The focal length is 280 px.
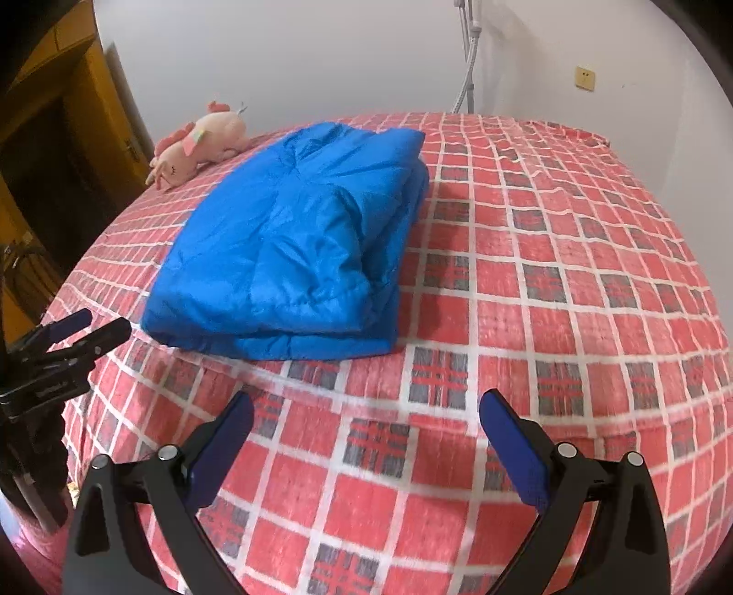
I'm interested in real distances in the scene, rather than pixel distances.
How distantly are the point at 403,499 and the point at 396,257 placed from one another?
0.154 metres

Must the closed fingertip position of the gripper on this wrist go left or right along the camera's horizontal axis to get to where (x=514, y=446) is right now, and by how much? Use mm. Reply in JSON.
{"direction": "right", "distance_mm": 51}

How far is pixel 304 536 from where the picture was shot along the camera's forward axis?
134mm

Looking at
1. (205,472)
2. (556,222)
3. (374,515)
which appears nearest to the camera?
(205,472)

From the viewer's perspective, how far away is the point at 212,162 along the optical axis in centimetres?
61.9

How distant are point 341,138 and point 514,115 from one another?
1.011 m

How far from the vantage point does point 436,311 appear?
220mm

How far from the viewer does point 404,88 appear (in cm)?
81.9

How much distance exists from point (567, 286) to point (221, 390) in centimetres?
32.1

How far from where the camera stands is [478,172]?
1.164 feet

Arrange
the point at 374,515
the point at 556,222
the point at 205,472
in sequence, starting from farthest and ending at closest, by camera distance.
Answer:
the point at 556,222
the point at 374,515
the point at 205,472

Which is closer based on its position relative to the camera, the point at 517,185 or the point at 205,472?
the point at 205,472

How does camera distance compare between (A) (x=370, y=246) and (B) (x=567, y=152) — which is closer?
(A) (x=370, y=246)

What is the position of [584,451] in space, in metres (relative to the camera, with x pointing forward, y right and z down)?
(0.128, 0.148, 0.095)

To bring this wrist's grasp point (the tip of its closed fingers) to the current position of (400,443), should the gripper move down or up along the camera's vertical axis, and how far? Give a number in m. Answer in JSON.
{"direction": "down", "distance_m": 0.048}

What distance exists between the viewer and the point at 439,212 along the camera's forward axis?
11.77 inches

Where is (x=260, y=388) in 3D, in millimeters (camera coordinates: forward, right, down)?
(203, -81, 60)

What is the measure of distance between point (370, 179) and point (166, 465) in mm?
181

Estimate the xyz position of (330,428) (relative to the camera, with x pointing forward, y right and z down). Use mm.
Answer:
(178, -23, 80)

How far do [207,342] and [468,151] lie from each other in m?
0.476

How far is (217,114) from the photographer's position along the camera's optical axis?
1.760 ft

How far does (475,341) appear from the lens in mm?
198

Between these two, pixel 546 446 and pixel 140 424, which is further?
pixel 140 424

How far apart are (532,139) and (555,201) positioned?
0.290 metres

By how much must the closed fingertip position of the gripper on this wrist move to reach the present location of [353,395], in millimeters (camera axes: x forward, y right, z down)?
(60, -9, 22)

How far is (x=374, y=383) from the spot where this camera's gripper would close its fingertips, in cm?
6.5

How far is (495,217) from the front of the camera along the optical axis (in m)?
0.282
